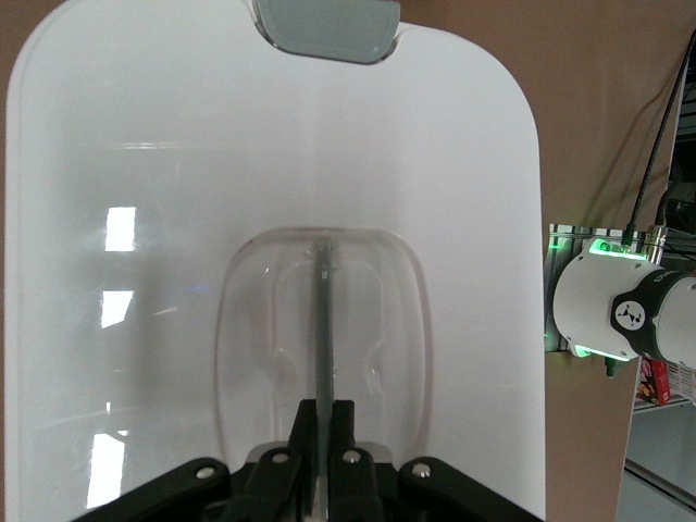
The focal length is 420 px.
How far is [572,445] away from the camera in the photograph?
2.260ft

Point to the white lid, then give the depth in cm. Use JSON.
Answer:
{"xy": [164, 218], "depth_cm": 18.0}

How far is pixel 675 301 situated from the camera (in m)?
0.488

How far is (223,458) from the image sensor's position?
18.6 cm

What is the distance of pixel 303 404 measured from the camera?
0.155m

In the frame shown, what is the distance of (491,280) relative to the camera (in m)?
0.207

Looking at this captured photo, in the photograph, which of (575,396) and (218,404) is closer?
(218,404)

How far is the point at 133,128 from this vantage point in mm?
174

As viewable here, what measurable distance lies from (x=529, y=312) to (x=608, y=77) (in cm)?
56.7

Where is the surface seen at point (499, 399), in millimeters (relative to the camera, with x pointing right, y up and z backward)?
(72, -65, -204)

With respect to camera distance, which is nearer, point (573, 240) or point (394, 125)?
point (394, 125)

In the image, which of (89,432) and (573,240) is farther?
(573,240)

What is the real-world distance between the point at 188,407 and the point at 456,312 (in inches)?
5.12

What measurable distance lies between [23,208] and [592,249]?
664 mm

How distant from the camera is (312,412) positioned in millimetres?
149

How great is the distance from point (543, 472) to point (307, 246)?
15.7cm

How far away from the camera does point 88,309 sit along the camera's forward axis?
0.170 meters

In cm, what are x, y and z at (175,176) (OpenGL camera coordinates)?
(-7.6, 3.8, -18.1)
